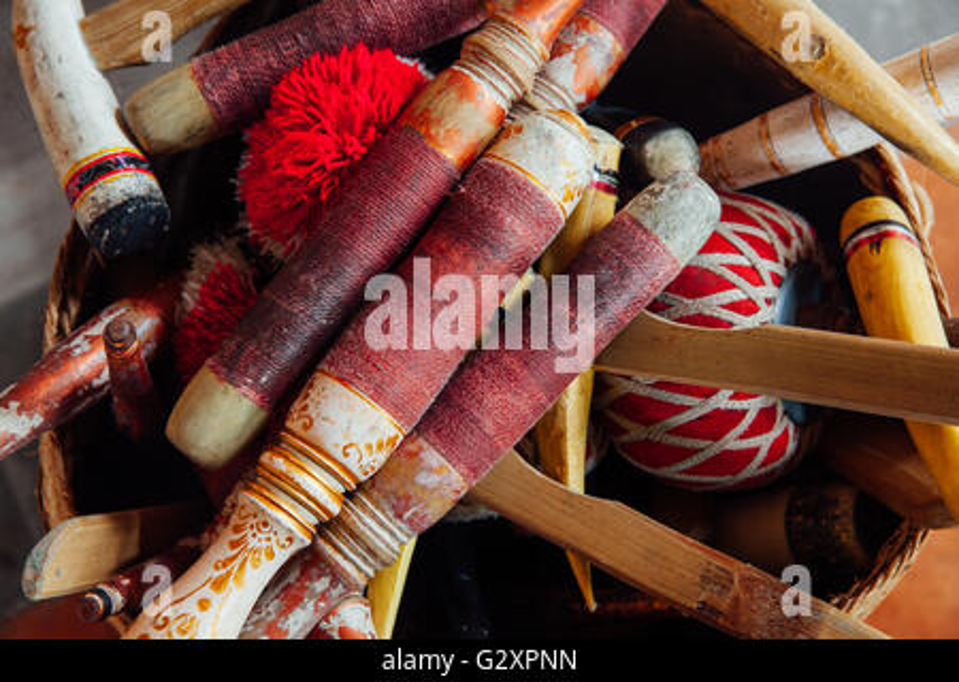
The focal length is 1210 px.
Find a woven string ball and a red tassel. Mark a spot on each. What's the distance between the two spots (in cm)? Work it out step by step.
Woven string ball: pixel (714, 414), depth: about 55.6 cm
Red tassel: pixel (318, 139), depth: about 50.7 cm
Offset in the image plane: about 21.1 cm
Depth offset = 55.6 - 50.7 = 4.9 cm
Distance = sqrt(offset in the image plane^2 + depth offset^2) = sqrt(21.1^2 + 4.9^2) = 21.7 cm
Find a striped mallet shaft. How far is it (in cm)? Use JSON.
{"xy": [401, 369], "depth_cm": 48.0}
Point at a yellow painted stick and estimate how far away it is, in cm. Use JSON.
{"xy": [578, 393], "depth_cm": 54.9}
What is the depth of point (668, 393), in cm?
55.9
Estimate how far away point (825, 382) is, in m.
0.50
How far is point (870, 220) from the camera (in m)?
0.56
